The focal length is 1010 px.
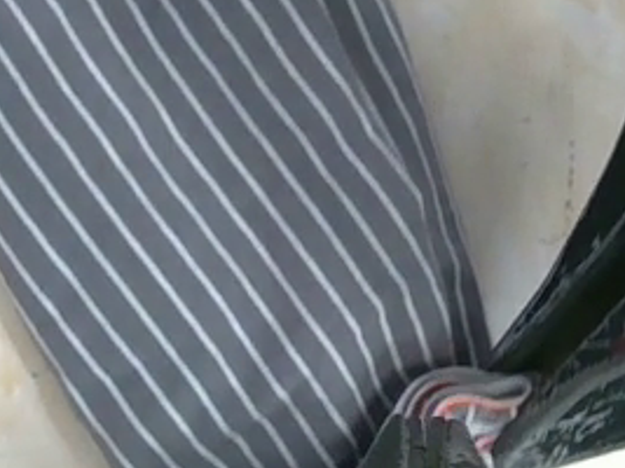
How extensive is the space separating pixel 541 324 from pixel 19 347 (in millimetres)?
102

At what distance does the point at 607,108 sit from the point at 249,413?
0.123 metres

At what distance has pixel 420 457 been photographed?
123mm

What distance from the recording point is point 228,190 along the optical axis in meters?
0.209

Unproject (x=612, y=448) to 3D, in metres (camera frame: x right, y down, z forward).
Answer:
(0.064, 0.046, 0.207)

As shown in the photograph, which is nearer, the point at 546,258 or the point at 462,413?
the point at 462,413

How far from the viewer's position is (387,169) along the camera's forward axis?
220 millimetres

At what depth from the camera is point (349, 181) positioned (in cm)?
21.6

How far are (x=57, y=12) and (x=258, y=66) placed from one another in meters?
0.040

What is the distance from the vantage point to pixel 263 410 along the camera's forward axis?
20.5 cm

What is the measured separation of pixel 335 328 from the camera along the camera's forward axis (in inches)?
8.28

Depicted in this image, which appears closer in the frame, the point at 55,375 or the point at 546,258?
the point at 55,375

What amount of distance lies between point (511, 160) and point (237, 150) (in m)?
0.072

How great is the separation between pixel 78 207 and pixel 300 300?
1.85 inches

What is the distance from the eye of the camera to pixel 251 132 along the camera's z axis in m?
0.213

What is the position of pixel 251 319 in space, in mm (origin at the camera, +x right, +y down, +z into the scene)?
(-12, 18, 207)

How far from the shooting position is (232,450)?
0.204m

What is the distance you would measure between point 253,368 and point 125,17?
0.074m

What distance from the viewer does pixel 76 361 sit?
7.84 inches

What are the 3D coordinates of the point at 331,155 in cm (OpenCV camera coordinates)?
(0.5, -1.6, 21.6)
